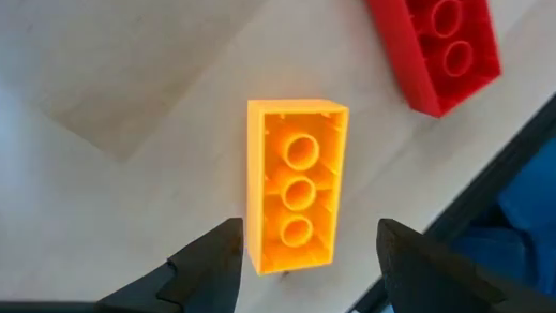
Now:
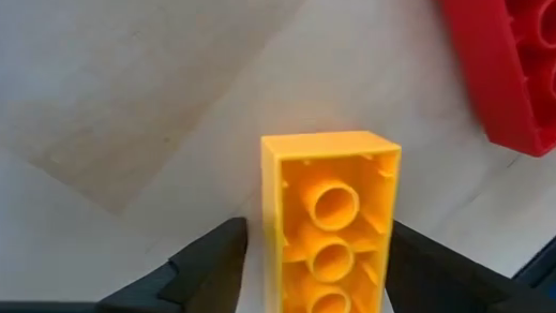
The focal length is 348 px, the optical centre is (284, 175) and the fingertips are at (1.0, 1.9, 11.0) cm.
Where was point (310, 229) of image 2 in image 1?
[283, 168]
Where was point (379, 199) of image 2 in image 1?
[333, 148]
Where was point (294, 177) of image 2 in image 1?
[273, 127]
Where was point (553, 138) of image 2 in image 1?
[448, 104]
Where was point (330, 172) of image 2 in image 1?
[298, 125]
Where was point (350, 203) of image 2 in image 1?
[313, 149]
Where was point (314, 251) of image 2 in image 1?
[286, 185]
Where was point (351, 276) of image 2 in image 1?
[313, 206]
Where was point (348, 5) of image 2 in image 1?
[301, 2]
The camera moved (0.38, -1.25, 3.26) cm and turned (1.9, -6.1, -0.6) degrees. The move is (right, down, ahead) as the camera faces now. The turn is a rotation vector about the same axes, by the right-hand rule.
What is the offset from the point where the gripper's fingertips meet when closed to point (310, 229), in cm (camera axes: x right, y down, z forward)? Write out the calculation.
Same point in image 1: (283, 168)
Lens distortion: small
Corrected for the turn = (283, 168) rotated by (-1.9, 6.1, 0.6) degrees = (320, 180)
Parallax in y = 180 - 229 = -49 px
Pixels from centre = 180 - 175 = 5 px
Depth = (focal length · move down - pixels from centre · move ahead) / parallax = (348 · (-1.25) - 5 · 3.26) / (-49) = (-435 - 16.3) / (-49) = -451.3 / (-49) = 9.2 cm
Right of the camera = (x - centre x) · depth / focal length = (310 - 284) · 9.2 / 348 = 0.7 cm
Down from the camera = (y - centre y) · depth / focal length = (229 - 175) · 9.2 / 348 = 1.4 cm
From the fingertips = (right, down, depth) - fingertips = (0.7, 1.4, 9.2) - (1.0, 1.9, 11.0) = (-0.3, -0.5, -1.8) cm
Is that point where the fingertips would close? maybe
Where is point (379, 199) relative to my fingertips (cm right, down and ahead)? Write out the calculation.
Same point in image 1: (333, 148)
Lens distortion: small
Corrected for the turn = (333, 148) rotated by (-1.9, 6.1, 0.6) degrees = (372, 160)
Parallax in y = 160 - 199 = -39 px
Pixels from centre = 160 - 175 = -15 px
Depth = (focal length · move down - pixels from centre · move ahead) / parallax = (348 · (-1.25) - (-15) · 3.26) / (-39) = (-435 - (-48.9)) / (-39) = -386.1 / (-39) = 9.9 cm
Right of the camera = (x - centre x) · depth / focal length = (379 - 284) · 9.9 / 348 = 2.7 cm
Down from the camera = (y - centre y) · depth / focal length = (199 - 175) · 9.9 / 348 = 0.7 cm
From the fingertips = (right, down, depth) - fingertips = (2.7, 0.7, 9.9) - (1.0, 1.9, 11.0) = (1.7, -1.2, -1.1) cm
Is that point where the fingertips would close? maybe
